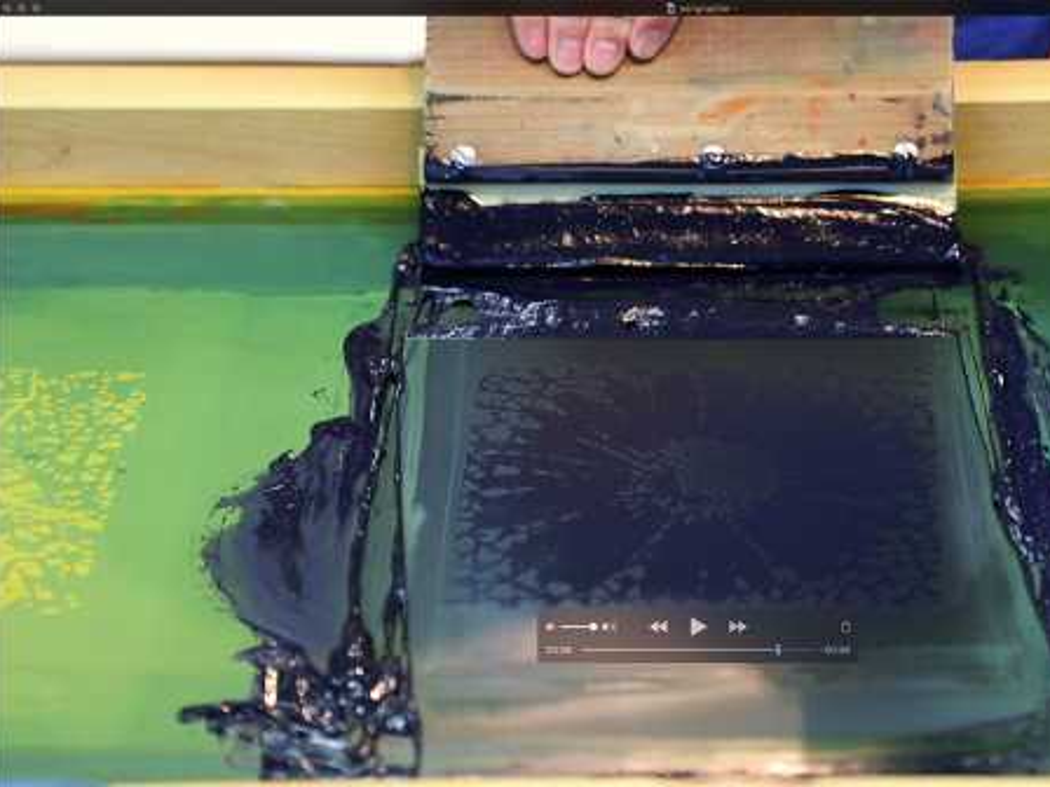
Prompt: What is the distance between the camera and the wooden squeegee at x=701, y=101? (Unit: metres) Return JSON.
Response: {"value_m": 1.347}

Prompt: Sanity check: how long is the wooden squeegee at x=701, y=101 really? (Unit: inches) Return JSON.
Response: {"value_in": 9.4}

